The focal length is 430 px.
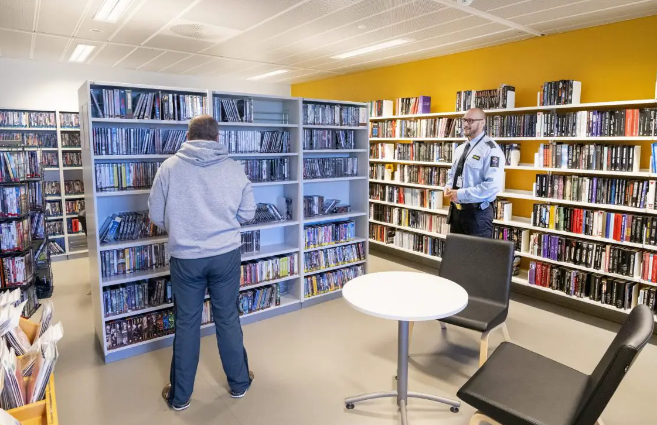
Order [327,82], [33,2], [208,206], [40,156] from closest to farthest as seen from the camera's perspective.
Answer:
[208,206] < [33,2] < [40,156] < [327,82]

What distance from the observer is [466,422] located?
249cm

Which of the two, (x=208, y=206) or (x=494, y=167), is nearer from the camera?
(x=208, y=206)

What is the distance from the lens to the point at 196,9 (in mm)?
3768

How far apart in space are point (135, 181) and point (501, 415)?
2.87 m

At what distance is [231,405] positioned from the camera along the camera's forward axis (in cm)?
266

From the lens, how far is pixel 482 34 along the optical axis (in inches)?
180

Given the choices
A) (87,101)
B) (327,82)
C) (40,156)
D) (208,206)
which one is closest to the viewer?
(208,206)

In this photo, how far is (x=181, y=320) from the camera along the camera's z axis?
2.55m

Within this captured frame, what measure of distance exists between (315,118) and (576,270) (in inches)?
117

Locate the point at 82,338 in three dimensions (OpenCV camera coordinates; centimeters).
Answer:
(-206, 106, 359)

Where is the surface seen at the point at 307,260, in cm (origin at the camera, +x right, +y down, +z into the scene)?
(-20, 47, 427)

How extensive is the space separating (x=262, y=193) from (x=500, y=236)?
2.72 metres

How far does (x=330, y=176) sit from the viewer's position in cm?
440

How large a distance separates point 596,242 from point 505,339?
1705 millimetres

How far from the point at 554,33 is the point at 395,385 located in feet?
13.0

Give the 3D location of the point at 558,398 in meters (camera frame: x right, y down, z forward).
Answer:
(1.01, 0.82, 1.90)

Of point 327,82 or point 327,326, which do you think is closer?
point 327,326

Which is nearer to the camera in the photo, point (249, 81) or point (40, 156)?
point (40, 156)

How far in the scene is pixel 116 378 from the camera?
9.76 ft

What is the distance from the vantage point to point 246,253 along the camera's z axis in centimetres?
388

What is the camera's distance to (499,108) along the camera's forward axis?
4.74 metres

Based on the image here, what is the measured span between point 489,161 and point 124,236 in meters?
3.05
